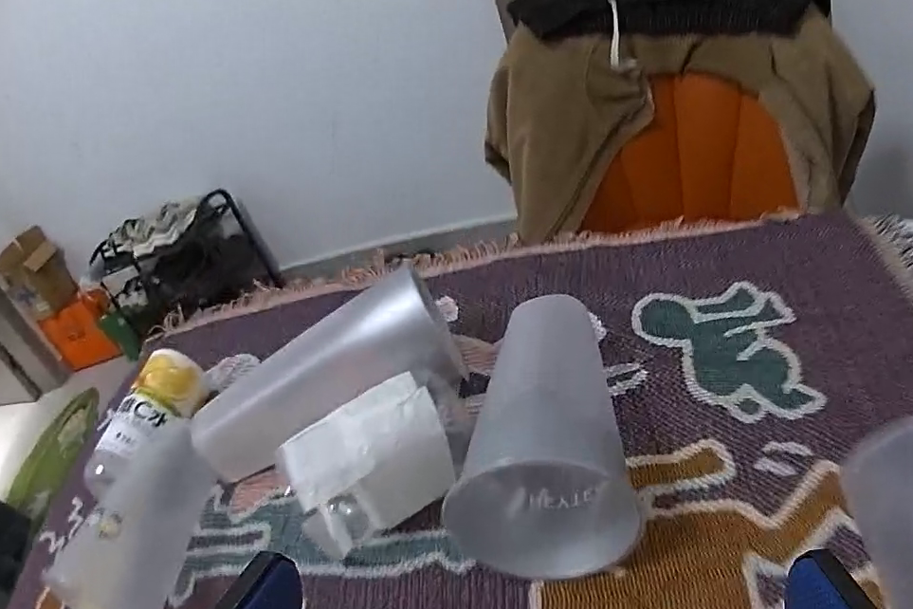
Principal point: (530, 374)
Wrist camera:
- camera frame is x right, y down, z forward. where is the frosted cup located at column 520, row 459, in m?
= (-0.008, 0.026, 0.225)
